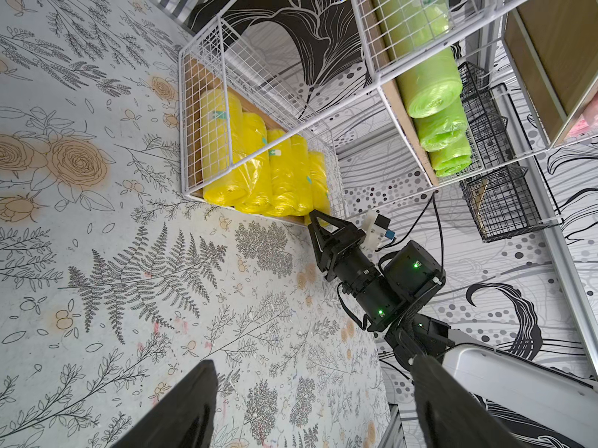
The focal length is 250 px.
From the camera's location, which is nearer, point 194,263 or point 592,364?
point 194,263

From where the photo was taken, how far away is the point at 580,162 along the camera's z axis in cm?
52.1

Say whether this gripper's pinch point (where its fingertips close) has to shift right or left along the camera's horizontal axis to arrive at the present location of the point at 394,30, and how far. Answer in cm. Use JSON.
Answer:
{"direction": "right", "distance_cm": 7.2}

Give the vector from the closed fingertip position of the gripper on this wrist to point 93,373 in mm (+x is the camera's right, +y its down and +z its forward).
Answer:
(-162, 56, 107)

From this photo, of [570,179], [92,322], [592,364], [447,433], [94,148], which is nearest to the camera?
[447,433]

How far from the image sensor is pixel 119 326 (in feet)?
0.73

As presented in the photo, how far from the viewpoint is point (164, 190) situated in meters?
0.29

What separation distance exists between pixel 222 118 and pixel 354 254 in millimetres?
261

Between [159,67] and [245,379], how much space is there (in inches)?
14.81

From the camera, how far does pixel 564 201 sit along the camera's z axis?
530 millimetres

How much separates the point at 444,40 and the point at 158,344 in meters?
0.32

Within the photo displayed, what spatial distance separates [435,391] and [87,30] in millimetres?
390

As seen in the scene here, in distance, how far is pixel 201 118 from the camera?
0.32 m

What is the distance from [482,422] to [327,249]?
0.35 m

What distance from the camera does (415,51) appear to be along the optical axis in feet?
0.55

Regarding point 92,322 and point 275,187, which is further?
point 275,187

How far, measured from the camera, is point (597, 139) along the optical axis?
510 millimetres

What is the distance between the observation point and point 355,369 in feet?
1.79

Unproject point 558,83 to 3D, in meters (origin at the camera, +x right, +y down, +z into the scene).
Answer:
(0.299, -0.152, 0.274)

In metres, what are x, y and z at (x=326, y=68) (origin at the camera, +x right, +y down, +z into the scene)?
(0.060, -0.308, 0.531)

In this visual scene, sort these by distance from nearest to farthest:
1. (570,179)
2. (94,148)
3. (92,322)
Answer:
(92,322) → (94,148) → (570,179)

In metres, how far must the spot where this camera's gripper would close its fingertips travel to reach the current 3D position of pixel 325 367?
0.41

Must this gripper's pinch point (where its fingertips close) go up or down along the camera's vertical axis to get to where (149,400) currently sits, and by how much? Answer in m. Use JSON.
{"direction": "down", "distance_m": 0.093}

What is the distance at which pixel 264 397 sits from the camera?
32.7 cm

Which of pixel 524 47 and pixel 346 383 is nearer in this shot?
pixel 524 47

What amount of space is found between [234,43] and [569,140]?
0.51 meters

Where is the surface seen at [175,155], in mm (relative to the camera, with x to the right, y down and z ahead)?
(-146, -77, 311)
